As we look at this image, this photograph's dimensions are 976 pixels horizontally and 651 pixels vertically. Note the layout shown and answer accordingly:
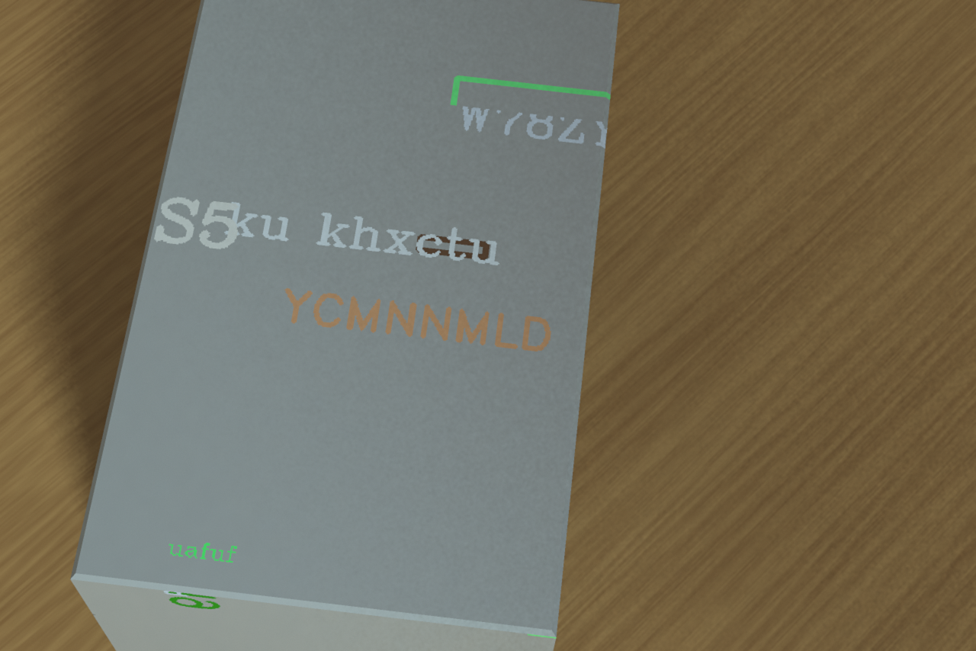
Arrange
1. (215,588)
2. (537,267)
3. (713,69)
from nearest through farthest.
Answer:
(215,588) < (537,267) < (713,69)

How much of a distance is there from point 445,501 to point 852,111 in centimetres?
15.7

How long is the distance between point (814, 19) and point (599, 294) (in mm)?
86

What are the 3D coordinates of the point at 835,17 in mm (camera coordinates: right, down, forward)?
(78, -69, 391)

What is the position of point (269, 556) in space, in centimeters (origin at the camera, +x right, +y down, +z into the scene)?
(-3.3, 3.5, 26.7)

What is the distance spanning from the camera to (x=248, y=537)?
0.268 m

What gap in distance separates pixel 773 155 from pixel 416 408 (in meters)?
0.131

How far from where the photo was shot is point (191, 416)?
0.276 meters

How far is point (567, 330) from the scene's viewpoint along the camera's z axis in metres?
0.285

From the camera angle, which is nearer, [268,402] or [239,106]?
[268,402]

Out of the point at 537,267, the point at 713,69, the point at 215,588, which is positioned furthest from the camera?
the point at 713,69

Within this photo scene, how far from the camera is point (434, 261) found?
0.289m

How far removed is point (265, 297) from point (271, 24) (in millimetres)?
54

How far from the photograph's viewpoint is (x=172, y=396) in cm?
27.8

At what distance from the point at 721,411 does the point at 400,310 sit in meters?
0.091

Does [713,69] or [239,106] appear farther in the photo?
[713,69]

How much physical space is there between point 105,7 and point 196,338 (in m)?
0.133

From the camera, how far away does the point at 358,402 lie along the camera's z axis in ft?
0.913

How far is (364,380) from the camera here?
280 mm

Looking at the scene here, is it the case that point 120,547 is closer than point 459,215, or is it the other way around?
point 120,547

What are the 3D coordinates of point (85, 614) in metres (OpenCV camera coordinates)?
(-0.076, 0.054, 0.328)

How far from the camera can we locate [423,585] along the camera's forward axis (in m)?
0.266

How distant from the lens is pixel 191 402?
27.7 centimetres
